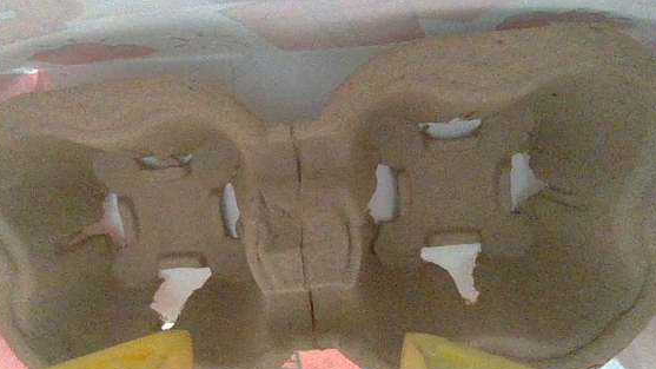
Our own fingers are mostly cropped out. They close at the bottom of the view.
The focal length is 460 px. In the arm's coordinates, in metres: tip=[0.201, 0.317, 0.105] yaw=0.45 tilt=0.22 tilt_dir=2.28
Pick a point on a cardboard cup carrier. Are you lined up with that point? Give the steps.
Cardboard cup carrier: at (293, 211)
Where the gripper would land: (304, 270)
Gap right in the image ≈ -0.003 m
Gap up in the image ≈ 0.016 m
Image right, in the arm's axes = (cos(yaw), sin(yaw)) = (cos(0.45), sin(0.45)) = (0.900, 0.435)
Image up, in the arm's axes = (-sin(yaw), cos(yaw)) = (-0.435, 0.900)
Move = gap right × image right + gap up × image up = -0.003 × (0.900, 0.435) + 0.016 × (-0.435, 0.900) = (-0.010, 0.013) m
Goal = tip + move = (0.201, 0.317) + (-0.010, 0.013) = (0.191, 0.330) m
Length of the move = √((-0.010)² + 0.013²) = 0.016 m
Lined up (within 0.02 m)? 0.016 < 0.02, so yes
